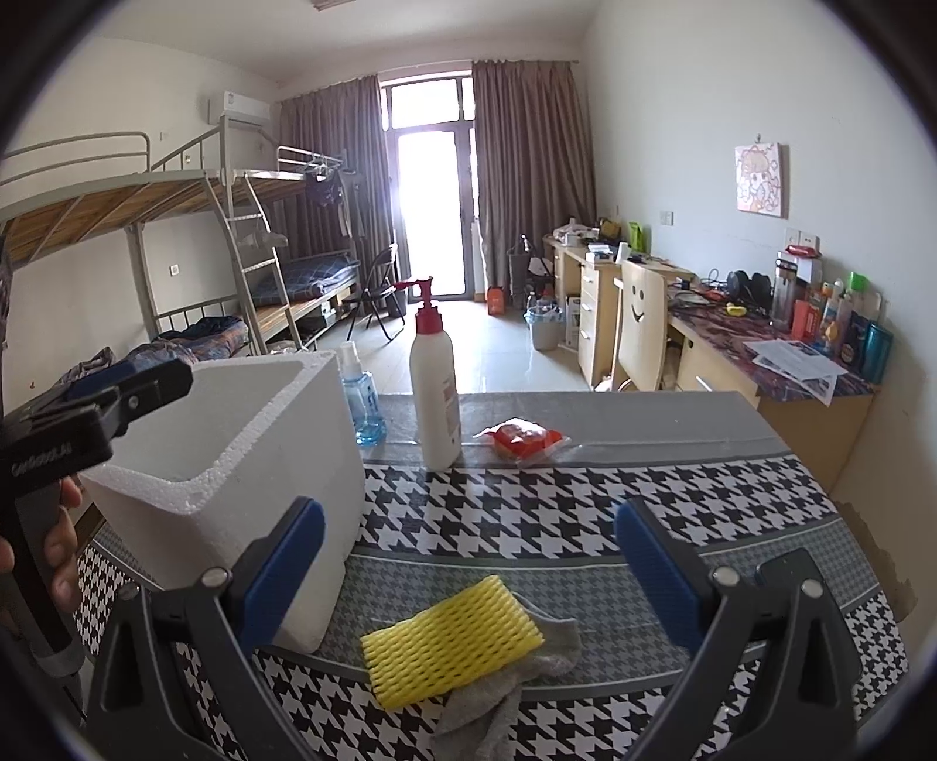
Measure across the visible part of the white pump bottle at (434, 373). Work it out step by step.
Actual size ≈ 4.3 cm
Edge pixels: (410, 377), (455, 371)
Apparent size = √((455 − 410)² + (377 − 371)²) = 45 px
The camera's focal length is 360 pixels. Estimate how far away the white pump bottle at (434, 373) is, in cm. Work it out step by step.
Distance = focal length × actual size ÷ apparent size = 360 × 4.3 ÷ 45 = 34.4 cm
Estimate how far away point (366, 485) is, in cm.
36.1
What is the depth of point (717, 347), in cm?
64.4
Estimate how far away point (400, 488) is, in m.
0.355
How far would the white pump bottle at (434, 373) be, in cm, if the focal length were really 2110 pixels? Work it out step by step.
Distance = focal length × actual size ÷ apparent size = 2110 × 4.3 ÷ 45 = 201.6 cm
